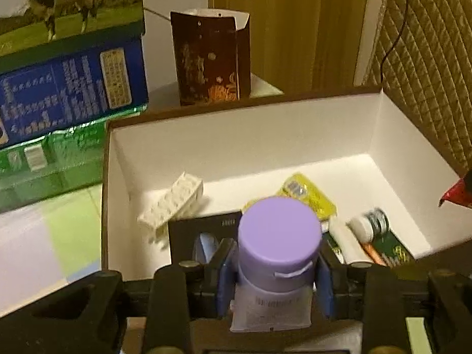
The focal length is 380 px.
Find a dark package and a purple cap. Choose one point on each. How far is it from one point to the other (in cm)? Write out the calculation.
Dark package: at (212, 40), depth ≈ 52.1 cm
Purple cap: at (280, 230), depth ≈ 12.0 cm
Offset across the image ≈ 21.2 cm
Depth offset = 52.1 - 12.0 = 40.1 cm
Straight-line distance = sqrt(offset across the image^2 + depth offset^2) = sqrt(21.2^2 + 40.1^2) = 45.4 cm
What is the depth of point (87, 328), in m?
0.064
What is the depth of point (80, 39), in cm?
35.4
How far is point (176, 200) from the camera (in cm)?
40.5
